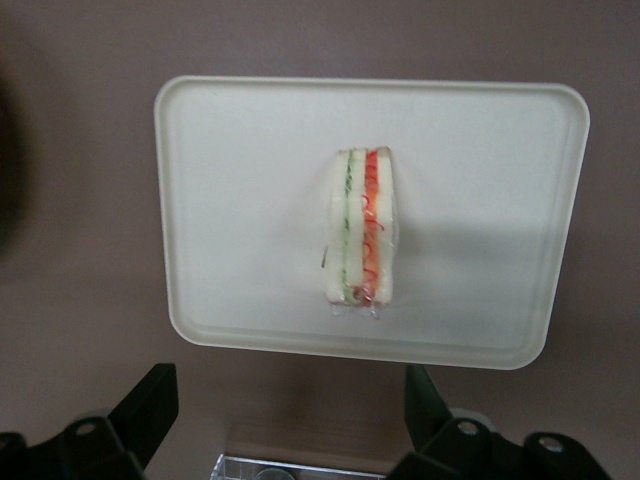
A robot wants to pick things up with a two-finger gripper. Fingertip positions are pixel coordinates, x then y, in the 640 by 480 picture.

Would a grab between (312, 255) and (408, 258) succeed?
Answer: Yes

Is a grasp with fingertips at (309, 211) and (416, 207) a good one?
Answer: Yes

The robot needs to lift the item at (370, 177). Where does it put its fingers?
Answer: [[315, 223], [406, 225]]

